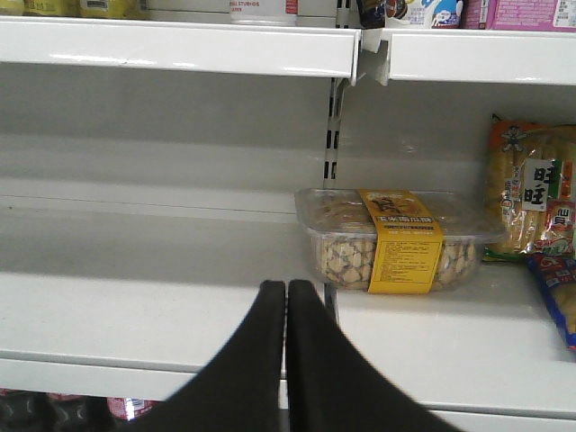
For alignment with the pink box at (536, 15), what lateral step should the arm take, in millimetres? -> 196 millimetres right
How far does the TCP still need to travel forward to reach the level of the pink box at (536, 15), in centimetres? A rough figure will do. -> 27 centimetres
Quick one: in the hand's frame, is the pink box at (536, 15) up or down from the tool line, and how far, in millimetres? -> 79 millimetres up
